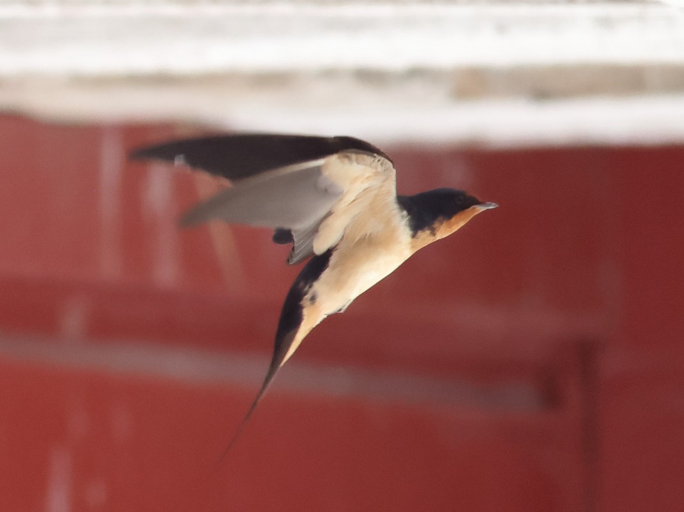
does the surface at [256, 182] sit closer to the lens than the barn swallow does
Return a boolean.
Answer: True
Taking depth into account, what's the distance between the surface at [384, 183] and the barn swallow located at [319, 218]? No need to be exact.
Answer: 3 cm.
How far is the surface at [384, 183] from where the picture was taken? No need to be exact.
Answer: 44 cm.
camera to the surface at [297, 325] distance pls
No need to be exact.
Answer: 47 cm.
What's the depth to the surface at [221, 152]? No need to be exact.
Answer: 37 cm.
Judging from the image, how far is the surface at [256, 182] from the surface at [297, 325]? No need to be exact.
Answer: 10 cm.
